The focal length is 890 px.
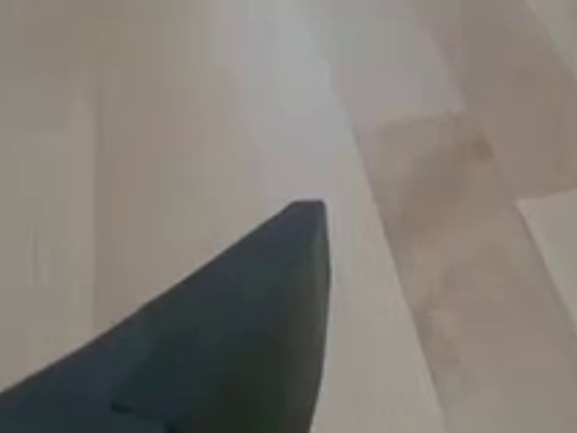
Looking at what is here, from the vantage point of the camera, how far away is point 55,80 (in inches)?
13.87

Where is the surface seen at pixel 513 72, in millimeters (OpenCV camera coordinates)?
(91, -58, 345)

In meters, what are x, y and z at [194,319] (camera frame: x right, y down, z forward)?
(-0.008, 0.009, 0.078)

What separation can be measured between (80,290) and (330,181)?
8.8 cm

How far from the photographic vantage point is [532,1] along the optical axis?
1.240ft

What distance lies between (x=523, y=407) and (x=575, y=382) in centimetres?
1.8

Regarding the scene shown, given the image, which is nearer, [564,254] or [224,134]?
[564,254]

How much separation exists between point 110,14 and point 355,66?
11.0 cm

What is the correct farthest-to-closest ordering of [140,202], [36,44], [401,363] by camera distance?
[36,44], [140,202], [401,363]

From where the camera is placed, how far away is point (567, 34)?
0.361 m

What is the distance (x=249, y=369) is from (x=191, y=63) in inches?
11.47

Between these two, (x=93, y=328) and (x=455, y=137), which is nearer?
(x=93, y=328)

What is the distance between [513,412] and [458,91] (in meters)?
0.140

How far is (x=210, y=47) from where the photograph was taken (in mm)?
364

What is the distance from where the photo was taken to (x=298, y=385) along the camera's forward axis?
0.093 metres

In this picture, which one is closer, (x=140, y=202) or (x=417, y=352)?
(x=417, y=352)

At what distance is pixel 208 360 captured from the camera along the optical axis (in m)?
0.071

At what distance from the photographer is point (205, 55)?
0.360m

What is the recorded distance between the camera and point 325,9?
0.380 metres

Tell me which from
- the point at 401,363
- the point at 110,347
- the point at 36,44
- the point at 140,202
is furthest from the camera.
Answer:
the point at 36,44

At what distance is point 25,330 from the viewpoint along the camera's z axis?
0.273 m

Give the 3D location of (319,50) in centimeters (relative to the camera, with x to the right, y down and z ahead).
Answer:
(1.3, -6.9, 36.0)

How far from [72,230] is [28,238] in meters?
0.013
